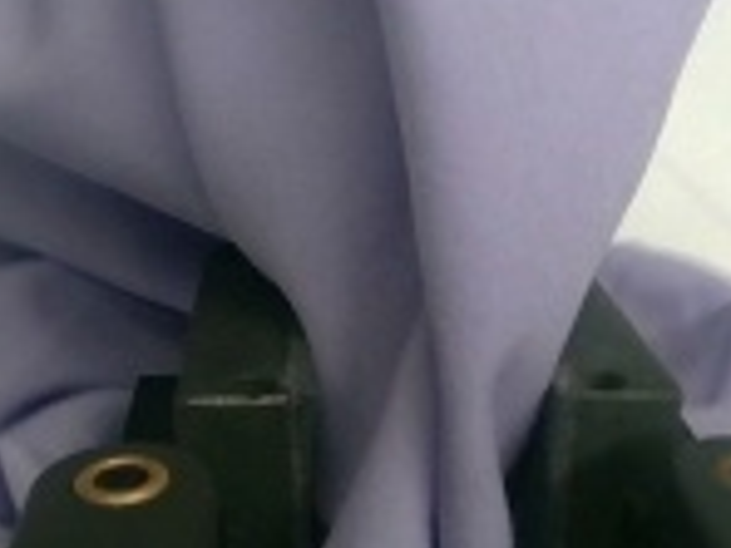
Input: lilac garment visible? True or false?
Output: True.
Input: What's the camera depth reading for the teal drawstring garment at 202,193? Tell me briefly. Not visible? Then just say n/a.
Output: n/a
